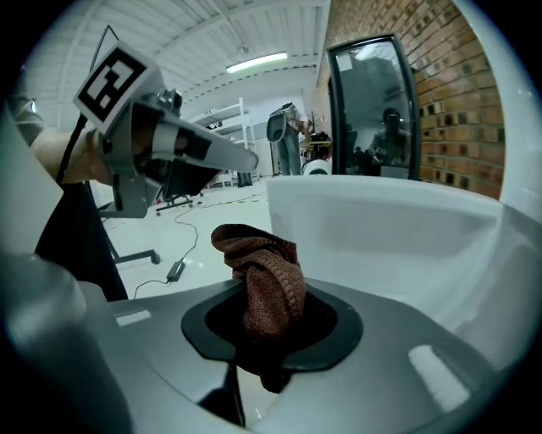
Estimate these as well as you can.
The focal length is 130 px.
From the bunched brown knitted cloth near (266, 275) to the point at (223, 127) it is 347.0cm.
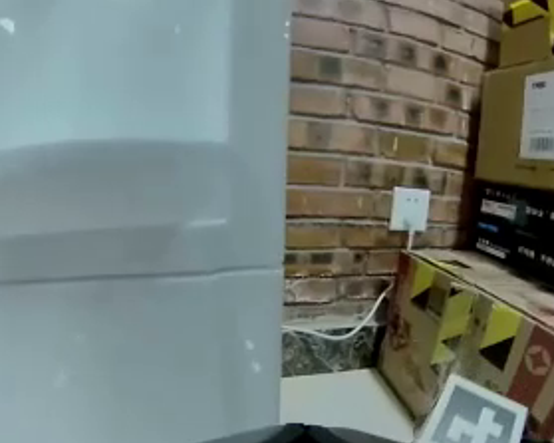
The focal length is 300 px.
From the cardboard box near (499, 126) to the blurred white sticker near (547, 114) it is 10.8cm.
